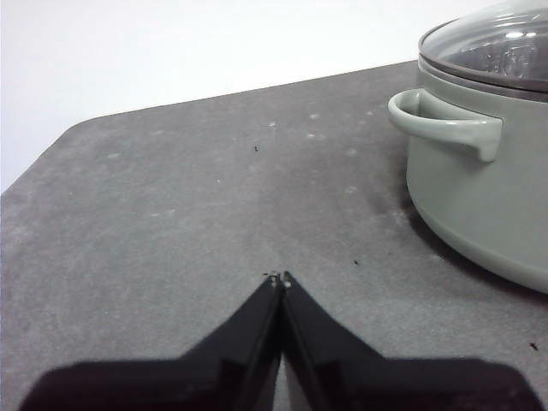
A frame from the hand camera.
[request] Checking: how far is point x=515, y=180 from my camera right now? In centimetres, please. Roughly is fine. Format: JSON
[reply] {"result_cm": 21}
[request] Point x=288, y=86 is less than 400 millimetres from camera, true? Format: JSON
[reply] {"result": false}
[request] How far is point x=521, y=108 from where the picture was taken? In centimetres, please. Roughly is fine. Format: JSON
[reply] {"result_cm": 20}
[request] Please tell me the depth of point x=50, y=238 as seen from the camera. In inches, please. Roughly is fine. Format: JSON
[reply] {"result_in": 16}
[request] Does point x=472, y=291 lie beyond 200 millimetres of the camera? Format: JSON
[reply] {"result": true}
